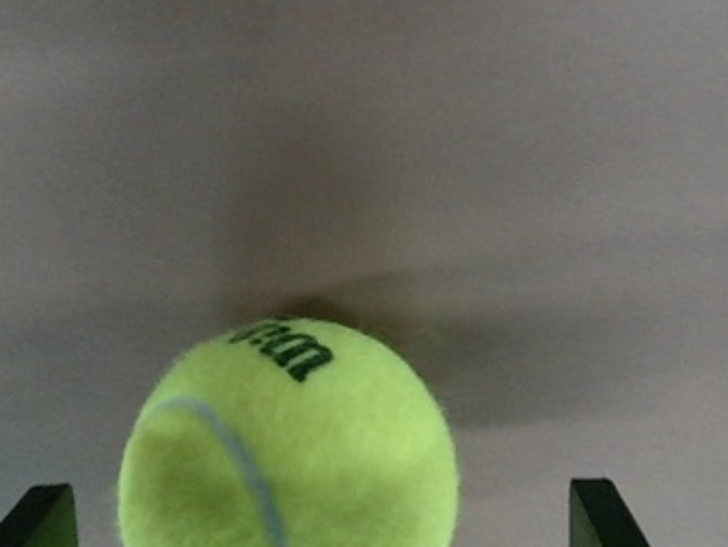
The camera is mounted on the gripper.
How much distance separates the camera from the ball at x=288, y=496? Roughly is fine. Reply in plain English.
The ball at x=288, y=496 sits 140 millimetres from the camera.
Judge whether point x=472, y=132 lies more than 300 millimetres away from the camera. True or false?
False
What is the distance between point x=227, y=206 and the ball at x=288, y=496, measured point to point? Roughly is fine. Reply in plain English.
Straight-line distance, point x=227, y=206 to the ball at x=288, y=496: 62 millimetres.
